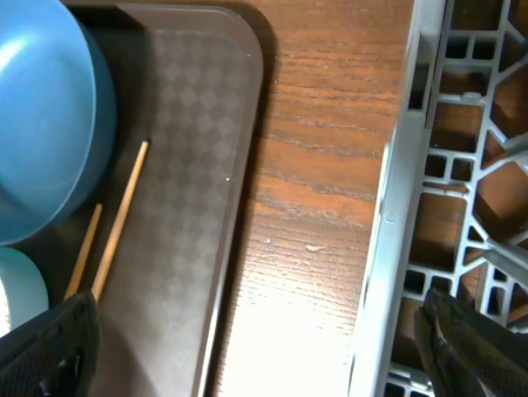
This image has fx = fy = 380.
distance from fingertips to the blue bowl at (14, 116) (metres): 0.35
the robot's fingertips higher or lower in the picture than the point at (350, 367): higher
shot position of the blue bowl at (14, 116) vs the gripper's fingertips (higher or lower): higher
